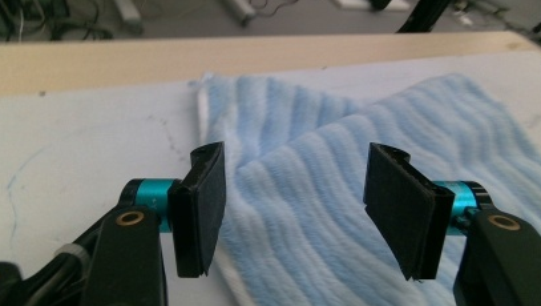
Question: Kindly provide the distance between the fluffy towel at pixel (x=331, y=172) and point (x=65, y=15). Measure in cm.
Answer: Best guess: 148.9 cm.

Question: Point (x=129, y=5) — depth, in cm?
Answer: Its depth is about 128.4 cm.

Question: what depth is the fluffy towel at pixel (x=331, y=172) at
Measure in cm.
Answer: Estimated at 17.7 cm.

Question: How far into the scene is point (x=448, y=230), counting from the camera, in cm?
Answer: It's about 7.5 cm away.

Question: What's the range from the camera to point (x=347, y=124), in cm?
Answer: Somewhere near 20.9 cm.

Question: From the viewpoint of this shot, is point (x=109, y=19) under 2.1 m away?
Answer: Yes.

